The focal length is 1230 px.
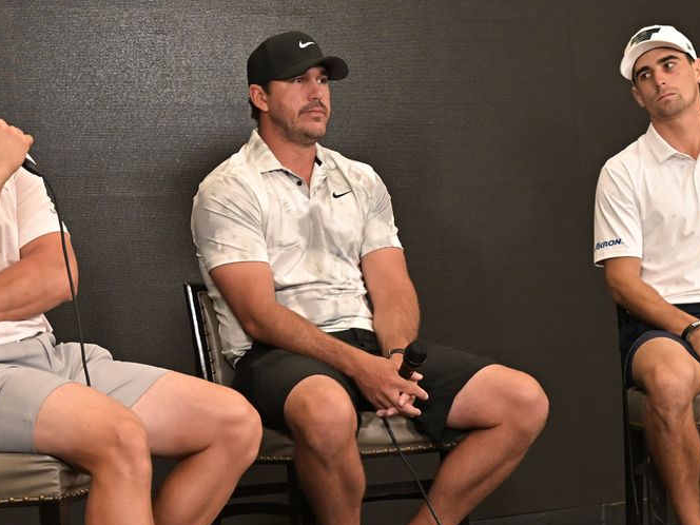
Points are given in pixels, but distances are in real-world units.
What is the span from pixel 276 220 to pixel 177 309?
0.57 metres

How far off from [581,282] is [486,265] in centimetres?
36

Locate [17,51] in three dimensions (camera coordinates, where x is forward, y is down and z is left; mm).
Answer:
(3083, -533, 839)

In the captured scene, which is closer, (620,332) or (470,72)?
(620,332)

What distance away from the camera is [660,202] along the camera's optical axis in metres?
3.12

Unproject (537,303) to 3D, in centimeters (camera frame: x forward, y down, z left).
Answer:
(387, 13, -58)

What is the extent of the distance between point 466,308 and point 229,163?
1.12 meters

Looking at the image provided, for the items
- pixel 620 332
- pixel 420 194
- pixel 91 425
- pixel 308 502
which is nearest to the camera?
pixel 91 425

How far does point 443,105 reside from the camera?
3752 mm

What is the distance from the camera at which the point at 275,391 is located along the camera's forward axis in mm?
2550

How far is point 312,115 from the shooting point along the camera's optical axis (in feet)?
9.59

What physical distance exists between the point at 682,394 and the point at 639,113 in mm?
1522

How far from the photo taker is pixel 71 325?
310 cm

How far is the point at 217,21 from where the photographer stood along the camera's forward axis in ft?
11.1

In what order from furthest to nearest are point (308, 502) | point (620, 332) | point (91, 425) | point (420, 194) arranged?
point (420, 194)
point (620, 332)
point (308, 502)
point (91, 425)

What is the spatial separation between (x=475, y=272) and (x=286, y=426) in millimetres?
1374

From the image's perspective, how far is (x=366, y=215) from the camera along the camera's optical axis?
2.99 meters

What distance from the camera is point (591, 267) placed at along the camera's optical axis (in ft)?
13.0

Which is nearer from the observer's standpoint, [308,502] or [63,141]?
[308,502]

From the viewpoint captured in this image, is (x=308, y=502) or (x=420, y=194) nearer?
(x=308, y=502)

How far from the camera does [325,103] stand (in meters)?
2.96

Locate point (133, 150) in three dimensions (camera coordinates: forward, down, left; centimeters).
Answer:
(323, -30, 57)

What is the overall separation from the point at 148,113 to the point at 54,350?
1052mm
